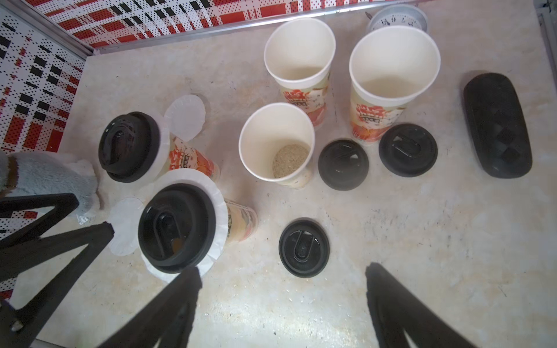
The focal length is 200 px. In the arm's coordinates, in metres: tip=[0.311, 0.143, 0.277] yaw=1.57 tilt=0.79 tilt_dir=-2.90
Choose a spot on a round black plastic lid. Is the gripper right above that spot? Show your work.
Round black plastic lid: at (302, 242)
Where the gripper would land: (316, 249)
Offset right in the picture: about -0.023 m
Offset up in the picture: about 0.011 m
Picture right, in the arm's axes = (cos(yaw), sin(yaw)) = (cos(1.57), sin(1.57)) = (0.001, 1.000)
Picture up, in the arm's axes = (-sin(yaw), cos(yaw)) = (-1.000, 0.001)
Move = offset right * picture right + offset up * picture up = -0.023 * (0.001, 1.000) + 0.011 * (-1.000, 0.001) = (-0.011, -0.023) m
Target = tip + move = (0.311, 0.143) + (-0.011, -0.023) = (0.300, 0.120) m
Distance to move = sqrt((-0.011)^2 + (-0.023)^2) = 0.025 m
Lined up (within 0.02 m)? 0.025 >= 0.02, so no
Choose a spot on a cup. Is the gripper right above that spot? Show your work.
Cup: at (300, 46)
Where the gripper would land: (316, 249)
Offset right in the picture: about 0.001 m
Offset up in the picture: about 0.253 m
Picture right, in the arm's axes = (cos(yaw), sin(yaw)) = (cos(1.57), sin(1.57)) = (0.001, 1.000)
Picture up, in the arm's axes = (-sin(yaw), cos(yaw)) = (-1.000, 0.001)
Move = offset right * picture right + offset up * picture up = 0.001 * (0.001, 1.000) + 0.253 * (-1.000, 0.001) = (-0.253, 0.001) m
Target = tip + move = (0.311, 0.143) + (-0.253, 0.001) = (0.058, 0.144) m
Distance to move = sqrt((-0.253)^2 + 0.001^2) = 0.253 m
Lined up (within 0.02 m)? 0.253 >= 0.02, so no
